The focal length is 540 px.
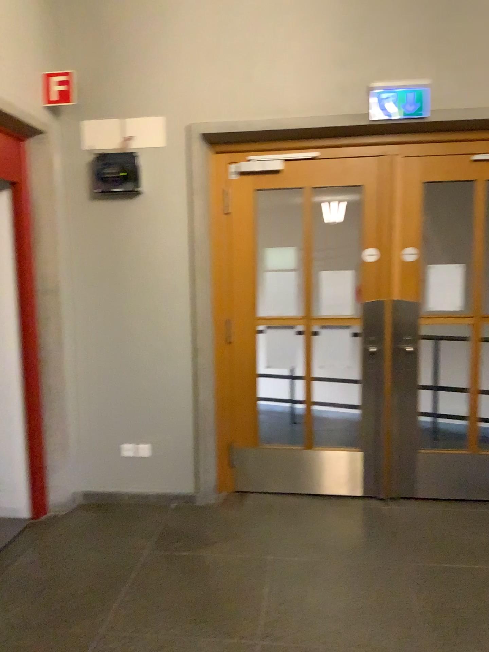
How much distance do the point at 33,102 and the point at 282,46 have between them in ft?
5.02

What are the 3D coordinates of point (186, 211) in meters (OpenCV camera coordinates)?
(-0.37, -0.69, 3.46)

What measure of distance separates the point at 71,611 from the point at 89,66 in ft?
10.2

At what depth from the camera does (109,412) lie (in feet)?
12.0

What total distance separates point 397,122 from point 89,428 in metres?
2.78

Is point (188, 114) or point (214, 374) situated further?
point (214, 374)

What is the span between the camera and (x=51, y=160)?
3.49 m

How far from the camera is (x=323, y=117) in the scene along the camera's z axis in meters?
3.31

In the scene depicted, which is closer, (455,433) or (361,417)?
(361,417)

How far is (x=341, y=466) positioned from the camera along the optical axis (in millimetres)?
3674

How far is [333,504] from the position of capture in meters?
3.56

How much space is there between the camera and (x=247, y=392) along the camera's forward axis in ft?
12.1

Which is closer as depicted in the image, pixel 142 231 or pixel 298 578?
pixel 298 578

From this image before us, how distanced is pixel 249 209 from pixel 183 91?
83cm

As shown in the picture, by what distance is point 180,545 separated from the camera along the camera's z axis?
10.0 ft

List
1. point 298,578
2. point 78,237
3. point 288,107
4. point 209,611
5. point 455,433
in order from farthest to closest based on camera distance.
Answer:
point 455,433 → point 78,237 → point 288,107 → point 298,578 → point 209,611

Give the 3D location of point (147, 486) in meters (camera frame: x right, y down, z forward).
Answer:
(-0.65, 1.14, 3.69)

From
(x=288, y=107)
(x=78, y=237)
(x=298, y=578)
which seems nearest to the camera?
(x=298, y=578)

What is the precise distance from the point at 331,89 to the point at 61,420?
2684 mm

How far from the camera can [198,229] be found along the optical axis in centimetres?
352

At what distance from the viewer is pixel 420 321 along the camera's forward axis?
3.53m

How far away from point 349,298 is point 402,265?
398 millimetres

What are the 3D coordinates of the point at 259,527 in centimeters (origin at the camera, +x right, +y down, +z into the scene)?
(10, 125, 325)
